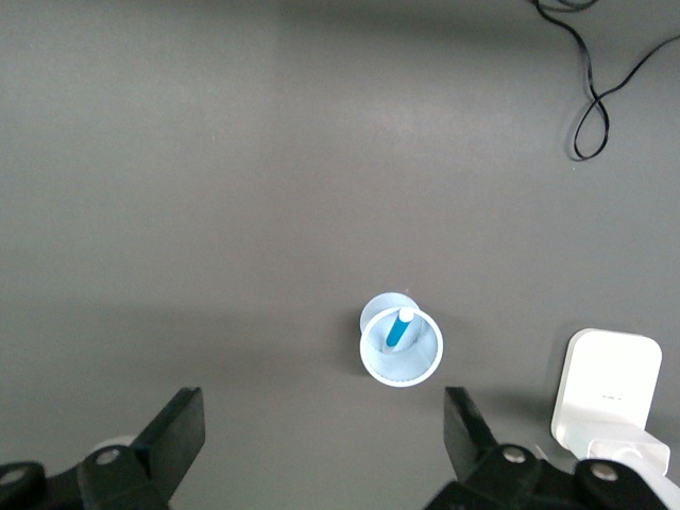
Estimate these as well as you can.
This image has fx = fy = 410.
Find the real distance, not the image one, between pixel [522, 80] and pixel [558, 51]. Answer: 5.5 cm
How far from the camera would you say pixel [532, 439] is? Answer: 56.7 cm
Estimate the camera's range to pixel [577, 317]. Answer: 54.3 cm
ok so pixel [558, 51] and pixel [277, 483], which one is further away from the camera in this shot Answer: Pixel [277, 483]
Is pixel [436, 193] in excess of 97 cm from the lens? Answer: Nope
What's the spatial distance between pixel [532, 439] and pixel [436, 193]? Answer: 36.7 cm
